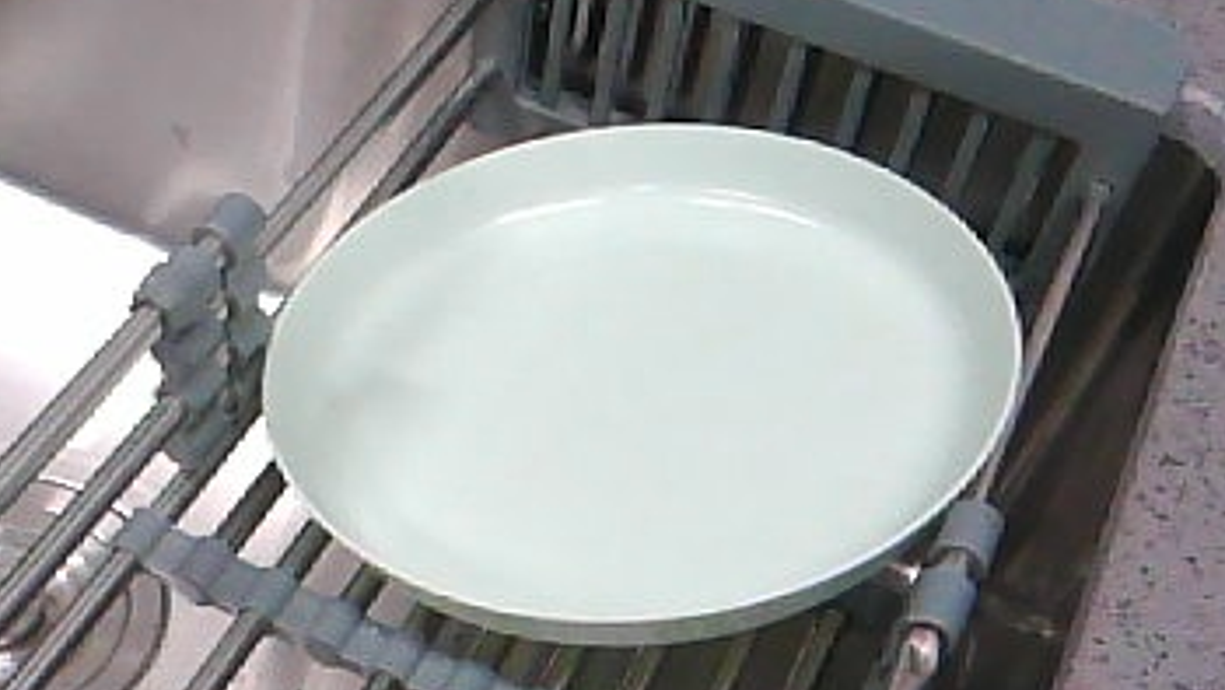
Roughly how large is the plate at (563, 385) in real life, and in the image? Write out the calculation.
Real size ≈ 17.1 cm
Opposite edges: (267, 385), (1013, 385)
Size in the image = 1013 - 267 = 746 px
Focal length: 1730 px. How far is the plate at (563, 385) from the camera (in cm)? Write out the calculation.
Distance = focal length * real size / size in the image = 1730 * 17.1 / 746 = 39.7 cm
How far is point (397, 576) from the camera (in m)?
0.375
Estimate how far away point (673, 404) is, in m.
0.426
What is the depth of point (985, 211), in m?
0.482
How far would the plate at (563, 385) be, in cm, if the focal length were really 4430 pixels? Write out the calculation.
Distance = focal length * real size / size in the image = 4430 * 17.1 / 746 = 101.5 cm
